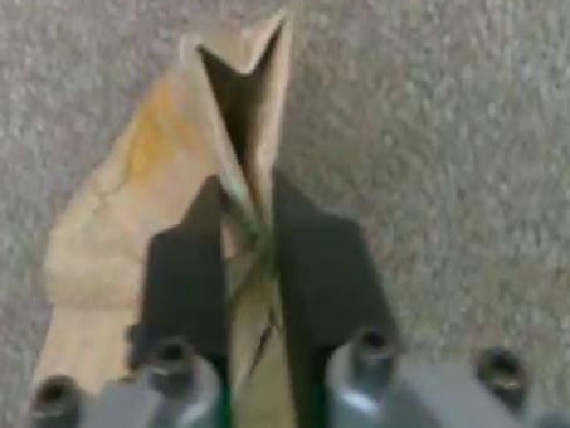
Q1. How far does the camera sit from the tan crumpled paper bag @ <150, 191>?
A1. 142 mm.

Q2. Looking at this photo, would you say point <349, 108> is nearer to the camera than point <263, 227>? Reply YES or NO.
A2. NO.

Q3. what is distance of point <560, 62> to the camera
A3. 164 mm.

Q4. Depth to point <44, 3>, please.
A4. 167 mm.

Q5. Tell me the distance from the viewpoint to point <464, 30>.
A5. 165 mm.

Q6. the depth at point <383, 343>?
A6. 96 mm.

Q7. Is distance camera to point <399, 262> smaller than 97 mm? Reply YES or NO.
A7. NO.

